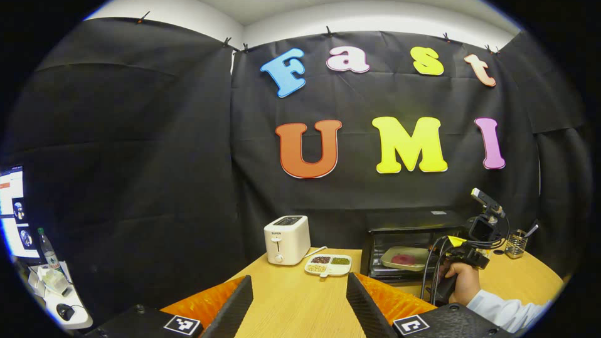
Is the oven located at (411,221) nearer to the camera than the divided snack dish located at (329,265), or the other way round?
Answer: The closer one is the oven.
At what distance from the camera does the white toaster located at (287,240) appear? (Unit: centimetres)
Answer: About 61.9 cm from the camera.
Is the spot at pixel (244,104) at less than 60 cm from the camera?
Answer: no
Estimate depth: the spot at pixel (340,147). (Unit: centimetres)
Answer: 88.3 cm from the camera.
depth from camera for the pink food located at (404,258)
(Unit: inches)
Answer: 18.9 in or so.
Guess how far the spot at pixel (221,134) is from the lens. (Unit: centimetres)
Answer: I'd say 89.6 cm.
